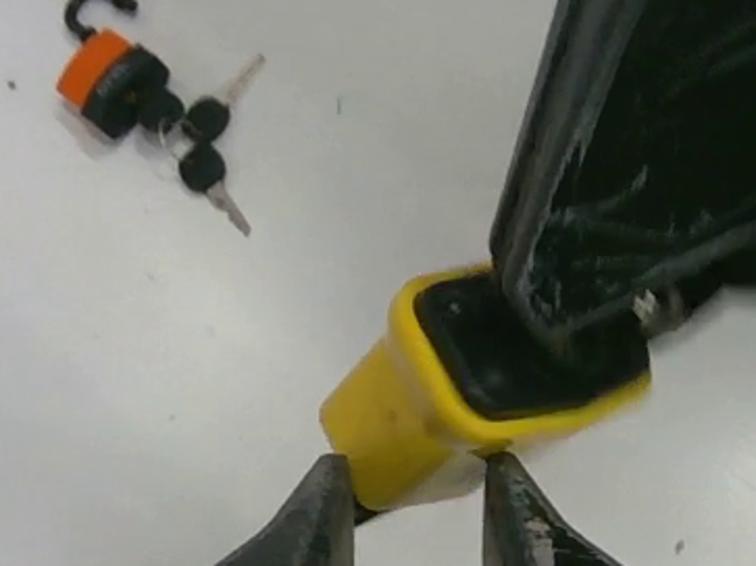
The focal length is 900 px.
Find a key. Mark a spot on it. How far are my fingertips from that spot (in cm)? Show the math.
Where the fingertips would meet: at (421, 471), depth: about 14.9 cm
Key: at (207, 115), depth: about 44.0 cm
Forward = object depth - fingertip depth = 44.0 - 14.9 = 29.1 cm
Right of the fingertips: about -10.9 cm
Down from the fingertips: about -13.8 cm
Distance = sqrt(forward^2 + right^2 + down^2) = sqrt(29.1^2 + (-10.9)^2 + (-13.8)^2) = 34.0 cm
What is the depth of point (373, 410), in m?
0.144
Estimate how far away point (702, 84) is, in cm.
10.5
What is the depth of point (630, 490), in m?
0.362
